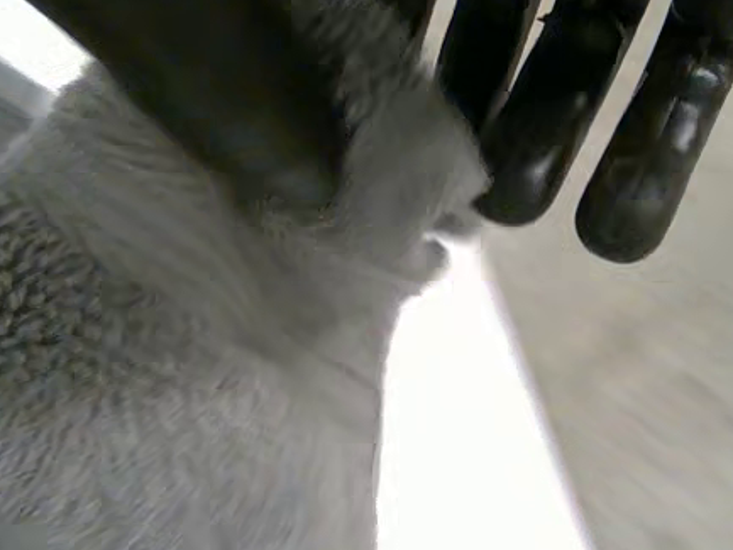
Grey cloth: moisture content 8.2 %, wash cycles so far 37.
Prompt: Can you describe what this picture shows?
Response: A close, slightly blurry view shows black gripper fingers at a piece of grey fabric, with a bright white surface and a beige area beyond it.

Prompt: is the surface at (525, 347) further away than 300 mm from cam
Yes or no?
Response: yes

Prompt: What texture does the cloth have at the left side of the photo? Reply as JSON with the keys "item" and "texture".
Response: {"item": "grey cloth", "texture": "fuzzy and nubby, like terry towelling"}

Prompt: Judging from the image, how far is the surface at (454, 434) from the white table at (478, 527)? A rough figure will do.
Response: 73 mm

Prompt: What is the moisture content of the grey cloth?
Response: The grey cloth's moisture content is 8.2 %.

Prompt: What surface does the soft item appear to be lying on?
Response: It appears to be on a bright white surface.

Prompt: How far would I have to move to get from the surface at (642, 312) to the surface at (525, 347) in a straight line? A rough figure will do.
Response: 114 mm

